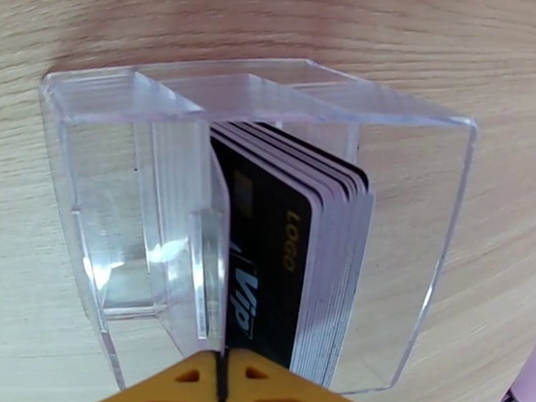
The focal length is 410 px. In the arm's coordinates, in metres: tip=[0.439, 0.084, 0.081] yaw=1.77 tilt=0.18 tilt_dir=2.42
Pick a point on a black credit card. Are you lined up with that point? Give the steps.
Black credit card: at (272, 208)
Spot straight below the gripper: (195, 224)
Offset right in the picture ≈ 0.012 m
Offset up in the picture ≈ 0.037 m
Picture right, in the arm's axes = (cos(yaw), sin(yaw)) = (cos(1.77), sin(1.77)) = (-0.198, 0.980)
Picture up, in the arm's axes = (-sin(yaw), cos(yaw)) = (-0.980, -0.198)
Move = offset right × picture right + offset up × picture up = 0.012 × (-0.198, 0.980) + 0.037 × (-0.980, -0.198) = (-0.039, 0.004) m
New position = tip + move = (0.439, 0.084) + (-0.039, 0.004) = (0.400, 0.088) m
Length of the move = √((-0.039)² + 0.004²) = 0.039 m
Lined up (within 0.02 m)? 0.039 ≥ 0.02, so no
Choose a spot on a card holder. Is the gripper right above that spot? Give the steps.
Card holder: at (137, 176)
Spot straight below the gripper: (195, 224)
Offset right in the picture ≈ -0.021 m
Offset up in the picture ≈ 0.023 m
Picture right, in the arm's axes = (cos(yaw), sin(yaw)) = (cos(1.77), sin(1.77)) = (-0.198, 0.980)
Picture up, in the arm's axes = (-sin(yaw), cos(yaw)) = (-0.980, -0.198)
Move = offset right × picture right + offset up × picture up = -0.021 × (-0.198, 0.980) + 0.023 × (-0.980, -0.198) = (-0.018, -0.025) m
New position = tip + move = (0.439, 0.084) + (-0.018, -0.025) = (0.421, 0.059) m
Length of the move = √((-0.018)² + (-0.025)²) = 0.031 m
Lined up (within 0.02 m)? 0.031 ≥ 0.02, so no
